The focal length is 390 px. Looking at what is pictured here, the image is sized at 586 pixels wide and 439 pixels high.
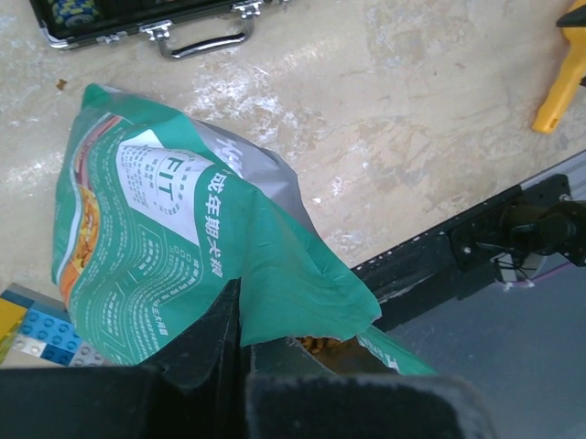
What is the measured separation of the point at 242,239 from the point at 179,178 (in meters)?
0.043

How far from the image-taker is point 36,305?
15.97 inches

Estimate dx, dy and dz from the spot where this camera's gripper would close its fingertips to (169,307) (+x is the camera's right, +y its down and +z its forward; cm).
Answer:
(-3.4, 1.1, 1.4)

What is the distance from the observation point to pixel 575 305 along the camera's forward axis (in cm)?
66.7

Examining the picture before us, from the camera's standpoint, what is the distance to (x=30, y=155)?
39.7 centimetres

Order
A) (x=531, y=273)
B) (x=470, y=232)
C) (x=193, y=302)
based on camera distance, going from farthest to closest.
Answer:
1. (x=531, y=273)
2. (x=470, y=232)
3. (x=193, y=302)

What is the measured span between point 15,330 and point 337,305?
0.394m

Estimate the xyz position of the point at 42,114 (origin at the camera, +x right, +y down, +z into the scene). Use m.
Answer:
(-0.262, -0.110, 0.393)

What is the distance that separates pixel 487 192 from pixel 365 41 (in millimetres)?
274

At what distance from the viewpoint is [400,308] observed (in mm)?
566

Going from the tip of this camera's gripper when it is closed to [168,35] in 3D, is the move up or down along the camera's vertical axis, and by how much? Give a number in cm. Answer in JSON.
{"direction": "up", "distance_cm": 20.9}

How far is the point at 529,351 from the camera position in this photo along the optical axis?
66.1 centimetres

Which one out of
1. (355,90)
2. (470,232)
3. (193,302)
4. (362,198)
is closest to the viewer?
(193,302)

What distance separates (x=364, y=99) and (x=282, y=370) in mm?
462

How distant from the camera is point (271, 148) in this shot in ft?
1.545

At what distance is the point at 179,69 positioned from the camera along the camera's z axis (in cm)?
42.2

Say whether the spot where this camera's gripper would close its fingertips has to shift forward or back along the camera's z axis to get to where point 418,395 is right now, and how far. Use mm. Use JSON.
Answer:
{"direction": "back", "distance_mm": 114}

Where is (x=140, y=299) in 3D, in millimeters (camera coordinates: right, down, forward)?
(-69, 36, 173)

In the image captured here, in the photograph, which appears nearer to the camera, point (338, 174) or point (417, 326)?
point (338, 174)

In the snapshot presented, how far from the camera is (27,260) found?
1.374 feet

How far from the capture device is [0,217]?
0.402 m

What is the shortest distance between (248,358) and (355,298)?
0.178 ft

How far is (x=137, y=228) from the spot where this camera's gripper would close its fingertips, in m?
0.074

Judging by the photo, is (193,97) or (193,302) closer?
(193,302)

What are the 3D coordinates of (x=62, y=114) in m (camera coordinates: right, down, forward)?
(-0.244, -0.111, 0.398)

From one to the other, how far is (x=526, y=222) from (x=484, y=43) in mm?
237

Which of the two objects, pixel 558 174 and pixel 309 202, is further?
pixel 558 174
